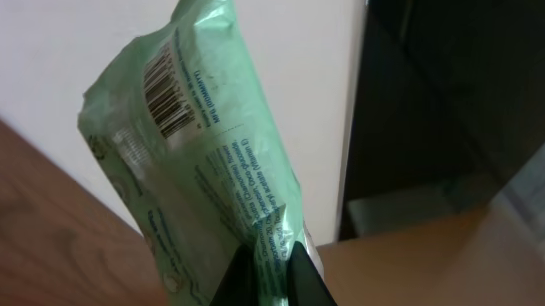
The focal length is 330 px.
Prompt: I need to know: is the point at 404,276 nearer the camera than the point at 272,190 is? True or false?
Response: False.

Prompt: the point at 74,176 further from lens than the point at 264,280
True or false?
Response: True.

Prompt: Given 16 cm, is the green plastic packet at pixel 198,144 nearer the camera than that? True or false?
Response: True.

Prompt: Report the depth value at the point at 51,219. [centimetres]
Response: 34.8 cm from the camera.

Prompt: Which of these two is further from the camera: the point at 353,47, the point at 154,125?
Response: The point at 353,47, I'd say.

